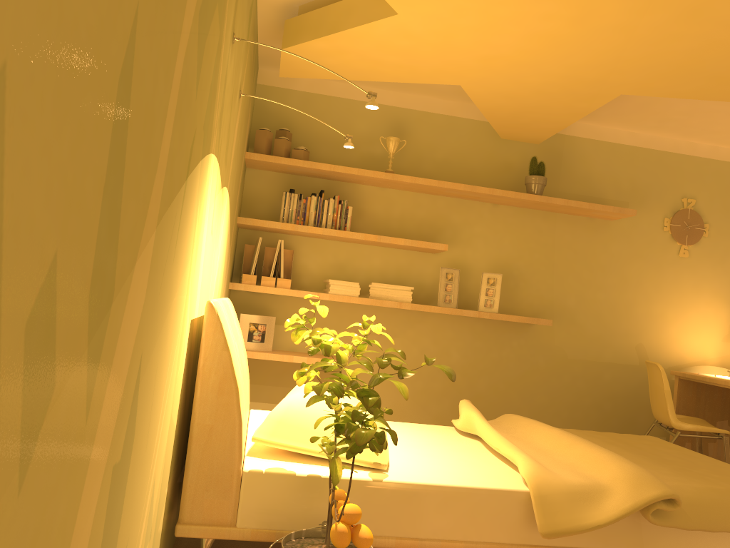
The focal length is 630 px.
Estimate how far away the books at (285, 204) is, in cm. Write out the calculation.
Opposite edges: (286, 191), (283, 221)
True span ≈ 19.5 cm
Span in the image = √((286 - 283)² + (221 - 191)²) = 30 px
Depth = focal length · true span / span in the image = 630 · 19.5 / 30 = 409.5 cm
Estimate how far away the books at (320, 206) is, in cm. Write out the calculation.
Opposite edges: (322, 189), (319, 227)
True span ≈ 24.2 cm
Span in the image = √((322 - 319)² + (227 - 189)²) = 38 px
Depth = focal length · true span / span in the image = 630 · 24.2 / 38 = 401.2 cm
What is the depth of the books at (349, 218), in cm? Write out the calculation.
Opposite edges: (350, 206), (347, 230)
True span ≈ 16.1 cm
Span in the image = √((350 - 347)² + (230 - 206)²) = 24 px
Depth = focal length · true span / span in the image = 630 · 16.1 / 24 = 422.6 cm
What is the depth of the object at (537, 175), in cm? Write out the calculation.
Opposite edges: (541, 161), (532, 193)
True span ≈ 22.7 cm
Span in the image = √((541 - 532)² + (193 - 161)²) = 33 px
Depth = focal length · true span / span in the image = 630 · 22.7 / 33 = 433.4 cm
